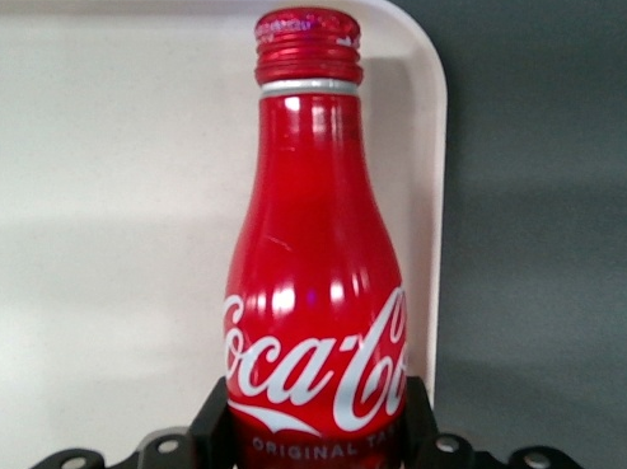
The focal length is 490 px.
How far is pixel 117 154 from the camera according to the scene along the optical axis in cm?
18.4

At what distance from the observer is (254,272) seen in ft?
0.379

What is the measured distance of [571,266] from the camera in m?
0.173

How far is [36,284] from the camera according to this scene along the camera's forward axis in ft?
0.634

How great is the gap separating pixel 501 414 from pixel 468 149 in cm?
10.1

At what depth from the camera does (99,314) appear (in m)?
0.192

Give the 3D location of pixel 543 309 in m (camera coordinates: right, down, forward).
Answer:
(0.085, 0.028, 0.175)

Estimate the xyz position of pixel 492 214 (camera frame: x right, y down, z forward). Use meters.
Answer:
(0.065, -0.007, 0.174)

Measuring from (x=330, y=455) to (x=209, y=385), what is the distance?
3.45 inches

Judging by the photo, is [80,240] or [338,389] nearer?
[338,389]

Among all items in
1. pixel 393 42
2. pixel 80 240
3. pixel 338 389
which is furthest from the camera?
pixel 80 240

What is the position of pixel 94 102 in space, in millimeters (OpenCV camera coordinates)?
(-79, -48, 183)

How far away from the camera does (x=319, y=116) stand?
115 mm

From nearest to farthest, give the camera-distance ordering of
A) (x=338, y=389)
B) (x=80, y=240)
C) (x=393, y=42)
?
1. (x=338, y=389)
2. (x=393, y=42)
3. (x=80, y=240)

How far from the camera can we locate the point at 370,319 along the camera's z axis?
0.112 m

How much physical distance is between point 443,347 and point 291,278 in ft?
0.307

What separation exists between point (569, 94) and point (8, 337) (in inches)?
9.00

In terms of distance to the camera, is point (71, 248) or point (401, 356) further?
point (71, 248)

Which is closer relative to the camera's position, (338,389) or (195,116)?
(338,389)

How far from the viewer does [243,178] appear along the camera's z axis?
180 millimetres

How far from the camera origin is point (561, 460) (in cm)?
9.5

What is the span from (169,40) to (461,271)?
0.134 meters

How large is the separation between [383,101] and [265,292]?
0.300ft
